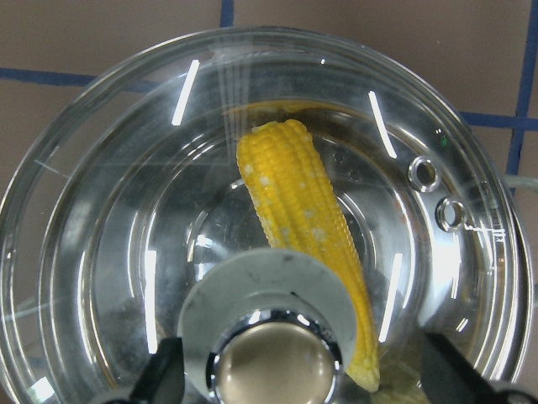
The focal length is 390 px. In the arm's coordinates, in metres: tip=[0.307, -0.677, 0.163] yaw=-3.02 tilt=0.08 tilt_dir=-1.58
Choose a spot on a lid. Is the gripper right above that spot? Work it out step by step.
Lid: at (131, 176)
Going straight down, the gripper lands at: (299, 342)
Error right in the image ≈ -0.082 m
Error up in the image ≈ 0.070 m
Image right, in the arm's axes = (cos(yaw), sin(yaw)) = (cos(-3.02), sin(-3.02)) = (-0.993, -0.121)
Image up, in the arm's axes = (-sin(yaw), cos(yaw)) = (0.121, -0.993)
Move = error right * image right + error up * image up = -0.082 * (-0.993, -0.121) + 0.070 * (0.121, -0.993) = (0.090, -0.060) m
Goal = tip + move = (0.307, -0.677) + (0.090, -0.060) = (0.397, -0.737) m
Length of the move = sqrt(0.090^2 + (-0.060)^2) = 0.108 m
Lined up (within 0.02 m)? 0.108 >= 0.02, so no
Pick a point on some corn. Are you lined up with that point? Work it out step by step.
Corn: at (279, 162)
Going straight down, the gripper lands at: (299, 342)
Error right in the image ≈ -0.006 m
Error up in the image ≈ 0.077 m
Image right, in the arm's axes = (cos(yaw), sin(yaw)) = (cos(-3.02), sin(-3.02)) = (-0.993, -0.121)
Image up, in the arm's axes = (-sin(yaw), cos(yaw)) = (0.121, -0.993)
Move = error right * image right + error up * image up = -0.006 * (-0.993, -0.121) + 0.077 * (0.121, -0.993) = (0.015, -0.076) m
Goal = tip + move = (0.307, -0.677) + (0.015, -0.076) = (0.322, -0.753) m
Length of the move = sqrt(0.015^2 + (-0.076)^2) = 0.077 m
Lined up (within 0.02 m)? 0.077 >= 0.02, so no
